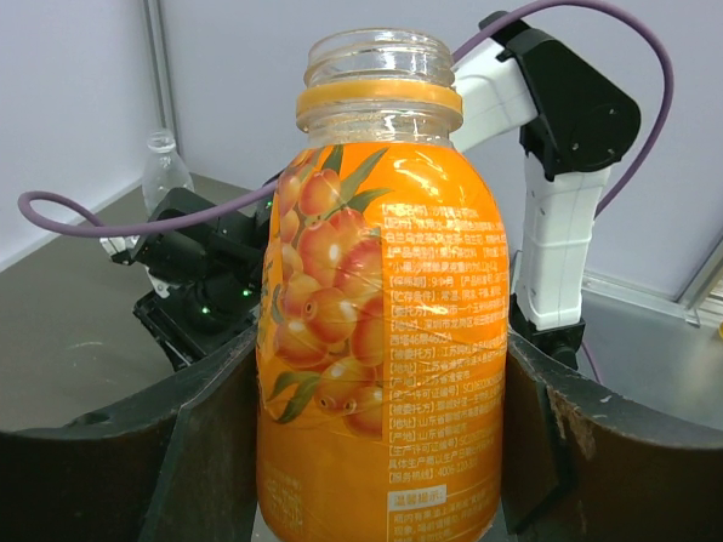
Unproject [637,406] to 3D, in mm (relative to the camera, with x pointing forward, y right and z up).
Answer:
(80, 48, -24)

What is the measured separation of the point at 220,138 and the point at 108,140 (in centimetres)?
19.8

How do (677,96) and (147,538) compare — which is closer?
(147,538)

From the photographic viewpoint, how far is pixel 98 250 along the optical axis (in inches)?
29.37

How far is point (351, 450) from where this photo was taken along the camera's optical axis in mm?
93

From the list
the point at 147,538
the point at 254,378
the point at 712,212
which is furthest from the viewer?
the point at 712,212

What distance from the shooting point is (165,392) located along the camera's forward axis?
0.090m

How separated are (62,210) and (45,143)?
114mm

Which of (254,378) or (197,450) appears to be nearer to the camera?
(197,450)

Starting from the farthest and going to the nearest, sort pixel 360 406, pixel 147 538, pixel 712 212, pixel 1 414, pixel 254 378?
pixel 712 212 → pixel 1 414 → pixel 254 378 → pixel 360 406 → pixel 147 538

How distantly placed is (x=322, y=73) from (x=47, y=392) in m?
0.590

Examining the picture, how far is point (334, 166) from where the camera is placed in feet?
0.322

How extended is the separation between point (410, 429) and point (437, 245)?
0.036m

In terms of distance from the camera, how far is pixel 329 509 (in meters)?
0.095

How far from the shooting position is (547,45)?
0.305m

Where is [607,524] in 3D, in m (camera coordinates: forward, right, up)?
(0.065, 0.035, -0.036)

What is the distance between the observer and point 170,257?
386mm

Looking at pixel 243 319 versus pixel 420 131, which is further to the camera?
pixel 243 319

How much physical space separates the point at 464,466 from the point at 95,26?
2.989 feet

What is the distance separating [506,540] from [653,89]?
24.30 inches

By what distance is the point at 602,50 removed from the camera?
64.6 cm

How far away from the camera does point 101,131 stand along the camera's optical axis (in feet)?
2.730

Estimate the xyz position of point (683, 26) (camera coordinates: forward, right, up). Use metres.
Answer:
(0.593, 0.417, 0.317)
